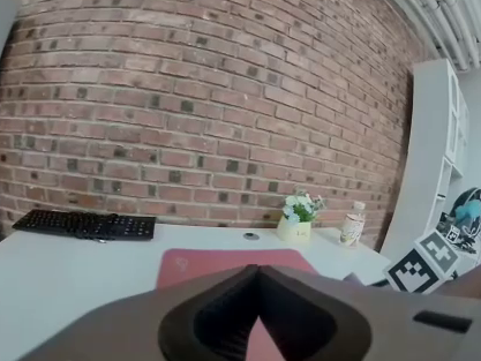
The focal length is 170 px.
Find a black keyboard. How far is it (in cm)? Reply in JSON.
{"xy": [119, 227], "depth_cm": 40.8}
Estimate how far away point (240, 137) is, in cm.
60.3
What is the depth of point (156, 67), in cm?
45.1
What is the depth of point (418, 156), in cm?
87.7
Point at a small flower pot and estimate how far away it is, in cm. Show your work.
Location: (288, 232)
Opposite edges: (277, 227), (310, 235)
Span in the image = √((310 − 277)² + (235 − 227)²) = 34 px
Actual span ≈ 12.4 cm
Depth = focal length × actual span / span in the image = 170 × 12.4 / 34 = 62.0 cm
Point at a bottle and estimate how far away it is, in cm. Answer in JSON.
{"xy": [353, 225], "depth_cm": 58.2}
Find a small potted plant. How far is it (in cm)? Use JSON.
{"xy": [301, 209], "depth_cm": 57.5}
